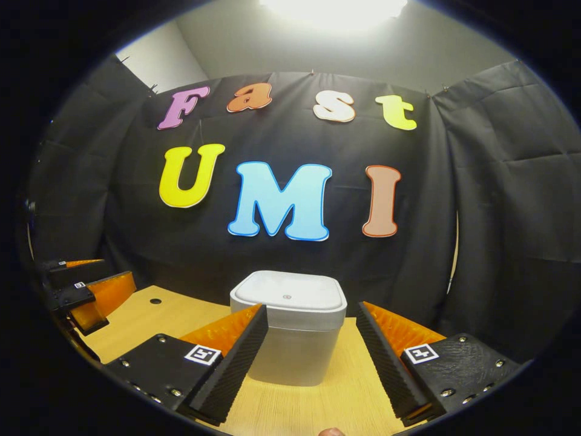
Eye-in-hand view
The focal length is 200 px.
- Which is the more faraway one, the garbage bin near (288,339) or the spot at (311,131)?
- the spot at (311,131)
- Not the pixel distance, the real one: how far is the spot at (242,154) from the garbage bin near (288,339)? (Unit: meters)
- 0.712 m
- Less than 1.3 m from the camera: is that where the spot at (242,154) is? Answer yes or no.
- yes
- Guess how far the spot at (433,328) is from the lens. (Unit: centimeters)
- 56.5 cm
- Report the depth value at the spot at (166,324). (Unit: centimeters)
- 46.6 cm
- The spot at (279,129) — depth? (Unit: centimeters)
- 72.3 cm
